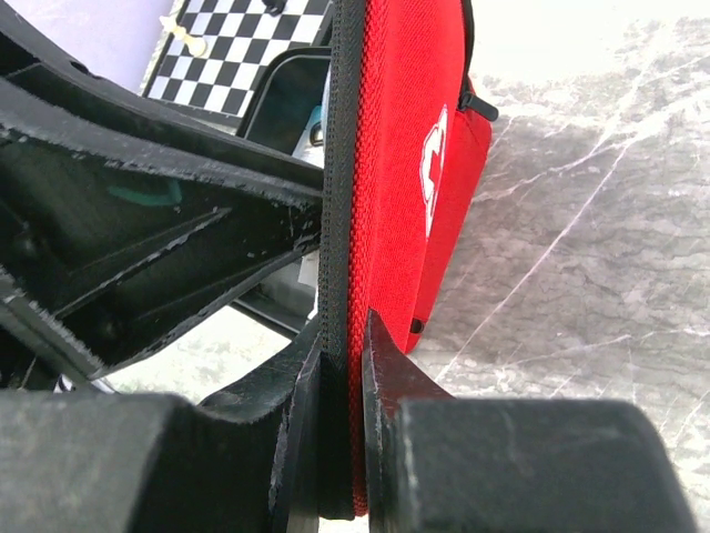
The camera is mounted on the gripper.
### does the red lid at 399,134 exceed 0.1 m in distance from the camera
Yes

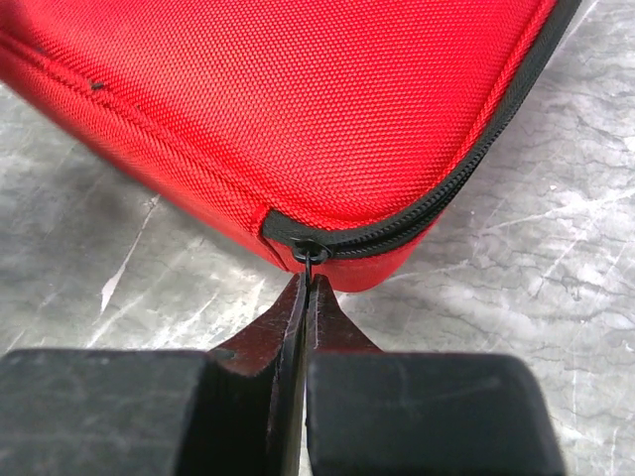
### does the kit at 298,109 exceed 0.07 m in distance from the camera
Yes

